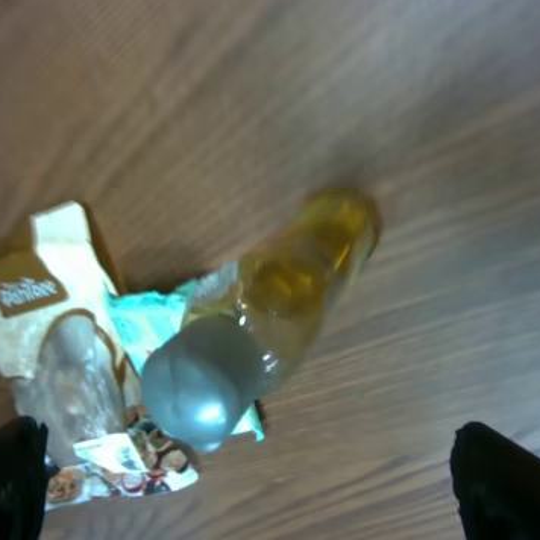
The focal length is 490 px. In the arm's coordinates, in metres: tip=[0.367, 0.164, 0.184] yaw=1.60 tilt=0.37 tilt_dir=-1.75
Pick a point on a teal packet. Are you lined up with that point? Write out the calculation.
Teal packet: pixel (147, 313)
Going straight down, the gripper lands at: (392, 216)
Gap right in the picture ~ -0.135 m
Gap up in the picture ~ -0.065 m
Picture right, in the arm's axes = (cos(yaw), sin(yaw)) = (cos(1.60), sin(1.60)) = (-0.029, 1.000)
Picture up, in the arm's axes = (-sin(yaw), cos(yaw)) = (-1.000, -0.029)
Move = gap right * picture right + gap up * picture up = -0.135 * (-0.029, 1.000) + (-0.065) * (-1.000, -0.029) = (0.069, -0.133) m
New position = tip + move = (0.367, 0.164) + (0.069, -0.133) = (0.436, 0.031) m
Distance to move = sqrt(0.069**2 + (-0.133)**2) = 0.150 m
Lined up (within 0.02 m)? 0.150 >= 0.02, so no
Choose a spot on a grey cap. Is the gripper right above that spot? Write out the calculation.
Grey cap: pixel (204, 367)
Going straight down, the gripper lands at: (392, 216)
Gap right in the picture ~ -0.026 m
Gap up in the picture ~ -0.003 m
Picture right, in the arm's axes = (cos(yaw), sin(yaw)) = (cos(1.60), sin(1.60)) = (-0.029, 1.000)
Picture up, in the arm's axes = (-sin(yaw), cos(yaw)) = (-1.000, -0.029)
Move = gap right * picture right + gap up * picture up = -0.026 * (-0.029, 1.000) + (-0.003) * (-1.000, -0.029) = (0.004, -0.026) m
New position = tip + move = (0.367, 0.164) + (0.004, -0.026) = (0.371, 0.138) m
Distance to move = sqrt(0.004**2 + (-0.026)**2) = 0.026 m
Lined up (within 0.02 m)? 0.026 >= 0.02, so no
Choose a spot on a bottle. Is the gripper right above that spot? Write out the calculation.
Bottle: pixel (261, 302)
Going straight down, the gripper lands at: (392, 216)
Gap right in the picture ~ -0.022 m
Gap up in the picture ~ 0.004 m
Picture right, in the arm's axes = (cos(yaw), sin(yaw)) = (cos(1.60), sin(1.60)) = (-0.029, 1.000)
Picture up, in the arm's axes = (-sin(yaw), cos(yaw)) = (-1.000, -0.029)
Move = gap right * picture right + gap up * picture up = -0.022 * (-0.029, 1.000) + 0.004 * (-1.000, -0.029) = (-0.003, -0.022) m
New position = tip + move = (0.367, 0.164) + (-0.003, -0.022) = (0.364, 0.142) m
Distance to move = sqrt((-0.003)**2 + (-0.022)**2) = 0.022 m
Lined up (within 0.02 m)? 0.022 >= 0.02, so no
